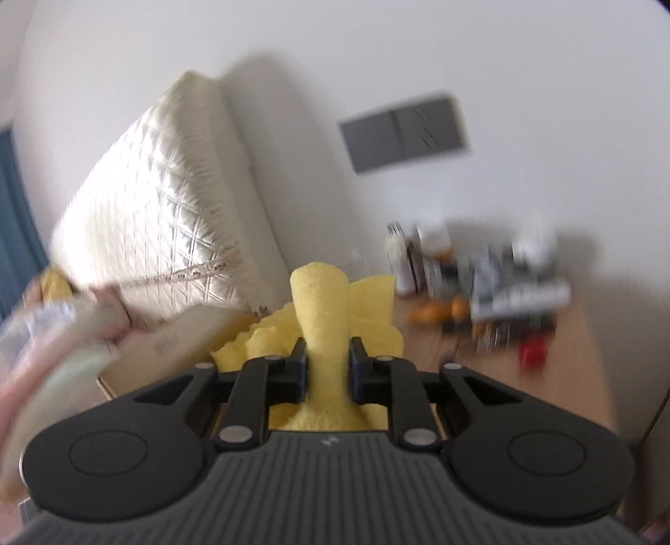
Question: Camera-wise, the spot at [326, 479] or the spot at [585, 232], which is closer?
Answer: the spot at [326, 479]

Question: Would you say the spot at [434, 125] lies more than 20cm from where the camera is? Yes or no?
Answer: yes

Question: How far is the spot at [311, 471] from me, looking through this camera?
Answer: about 4.8cm

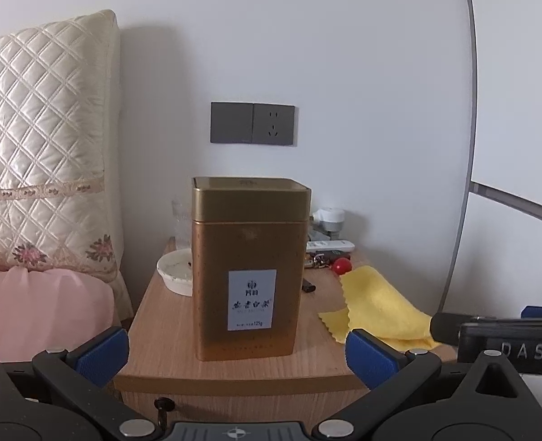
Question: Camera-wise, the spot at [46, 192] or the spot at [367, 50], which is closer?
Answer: the spot at [46, 192]

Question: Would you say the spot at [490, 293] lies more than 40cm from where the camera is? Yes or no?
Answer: yes

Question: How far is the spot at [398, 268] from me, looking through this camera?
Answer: about 78.7cm

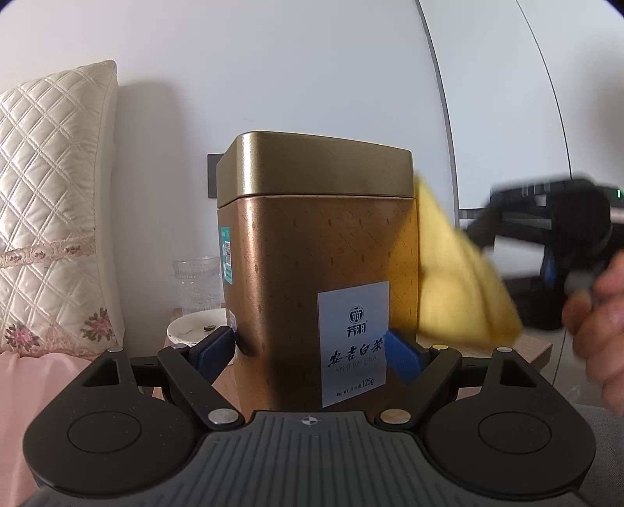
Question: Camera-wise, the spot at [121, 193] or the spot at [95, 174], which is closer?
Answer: the spot at [95, 174]

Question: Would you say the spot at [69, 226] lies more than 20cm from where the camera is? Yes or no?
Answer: yes

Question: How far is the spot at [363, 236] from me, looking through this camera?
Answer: about 12.8cm

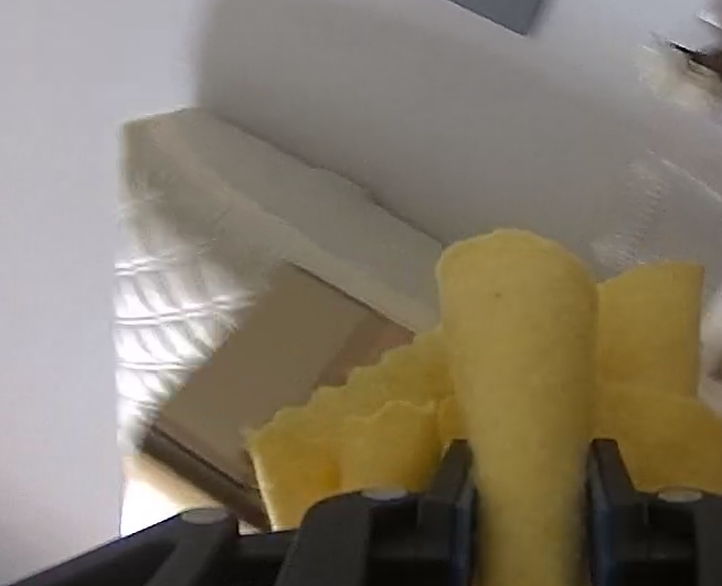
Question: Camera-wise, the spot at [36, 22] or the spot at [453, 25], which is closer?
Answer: the spot at [453, 25]

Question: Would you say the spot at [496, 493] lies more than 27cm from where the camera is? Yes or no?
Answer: no

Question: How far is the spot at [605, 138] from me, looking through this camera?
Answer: about 52.3cm

